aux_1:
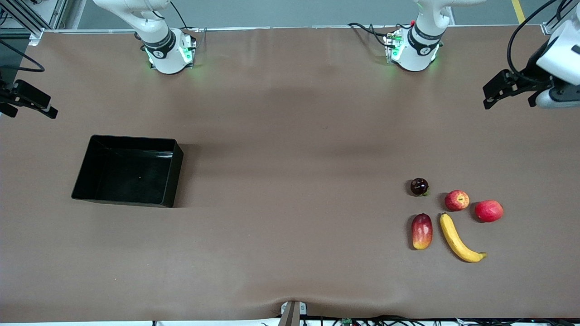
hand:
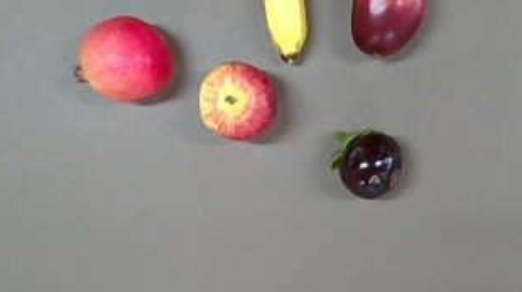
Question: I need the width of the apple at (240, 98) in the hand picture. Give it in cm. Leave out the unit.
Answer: 6.8

